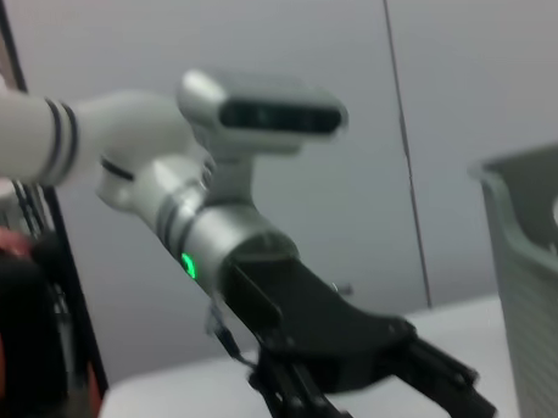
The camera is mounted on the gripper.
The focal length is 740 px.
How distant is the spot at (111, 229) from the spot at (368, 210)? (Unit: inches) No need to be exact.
Approx. 12 inches.
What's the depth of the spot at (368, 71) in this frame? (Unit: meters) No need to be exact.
Approx. 0.84 meters.
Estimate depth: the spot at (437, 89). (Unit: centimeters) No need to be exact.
Approx. 84 centimeters.
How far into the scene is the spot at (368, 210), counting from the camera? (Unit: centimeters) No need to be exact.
Approx. 87 centimeters.
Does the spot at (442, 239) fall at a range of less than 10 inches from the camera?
No.
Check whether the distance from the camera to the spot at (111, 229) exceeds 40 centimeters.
Yes.
